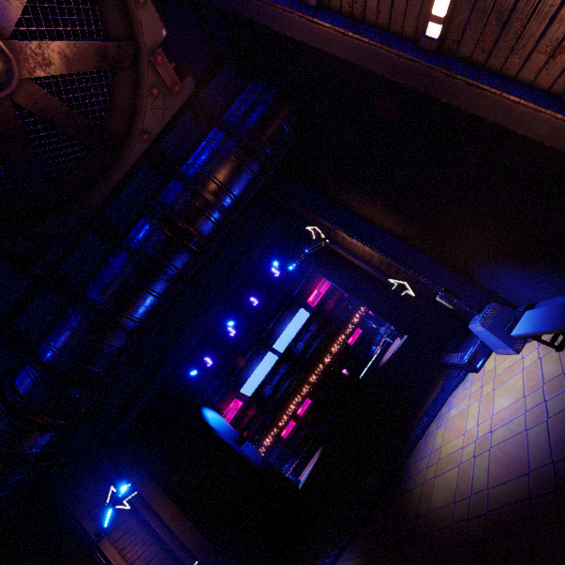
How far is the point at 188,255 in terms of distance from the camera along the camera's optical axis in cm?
695

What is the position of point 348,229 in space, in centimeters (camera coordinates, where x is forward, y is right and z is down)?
(1008, 220, -179)

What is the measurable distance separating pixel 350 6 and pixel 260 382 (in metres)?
27.3

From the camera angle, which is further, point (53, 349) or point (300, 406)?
point (300, 406)

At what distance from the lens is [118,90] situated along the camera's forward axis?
200 inches

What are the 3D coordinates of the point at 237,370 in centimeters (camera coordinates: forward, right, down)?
(2791, -420, 823)

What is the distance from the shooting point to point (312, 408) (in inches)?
1579

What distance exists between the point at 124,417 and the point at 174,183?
10.7 metres

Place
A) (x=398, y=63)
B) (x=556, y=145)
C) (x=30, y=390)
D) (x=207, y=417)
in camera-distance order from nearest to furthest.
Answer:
1. (x=556, y=145)
2. (x=398, y=63)
3. (x=30, y=390)
4. (x=207, y=417)

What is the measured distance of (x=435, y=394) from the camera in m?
10.3

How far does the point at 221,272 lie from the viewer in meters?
12.9

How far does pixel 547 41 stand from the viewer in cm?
293

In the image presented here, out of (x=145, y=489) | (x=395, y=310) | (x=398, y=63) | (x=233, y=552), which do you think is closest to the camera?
(x=398, y=63)

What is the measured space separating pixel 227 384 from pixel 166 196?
2375 cm

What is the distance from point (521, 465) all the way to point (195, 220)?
760 centimetres

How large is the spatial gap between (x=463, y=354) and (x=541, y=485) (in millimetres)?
5071

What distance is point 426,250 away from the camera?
9279 mm

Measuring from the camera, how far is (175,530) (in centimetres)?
1130

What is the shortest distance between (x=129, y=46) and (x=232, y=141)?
8.49 feet

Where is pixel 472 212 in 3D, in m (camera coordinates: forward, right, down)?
(6.52, 4.12, -1.52)

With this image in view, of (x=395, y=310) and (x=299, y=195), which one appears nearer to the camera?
(x=299, y=195)

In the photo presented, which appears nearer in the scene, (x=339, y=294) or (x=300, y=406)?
(x=339, y=294)

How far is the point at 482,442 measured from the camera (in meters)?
6.20
